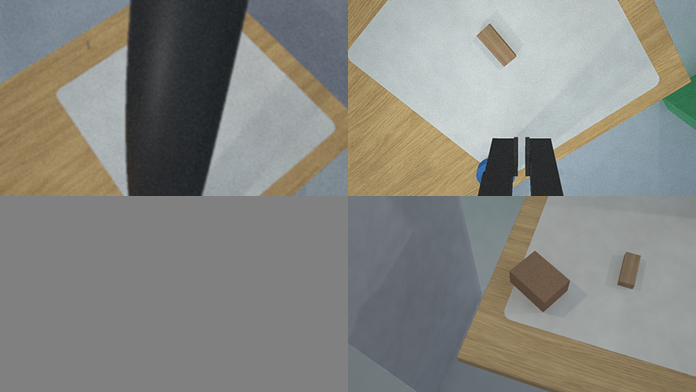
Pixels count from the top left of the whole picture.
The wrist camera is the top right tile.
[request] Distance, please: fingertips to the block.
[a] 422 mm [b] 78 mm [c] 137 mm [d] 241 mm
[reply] d
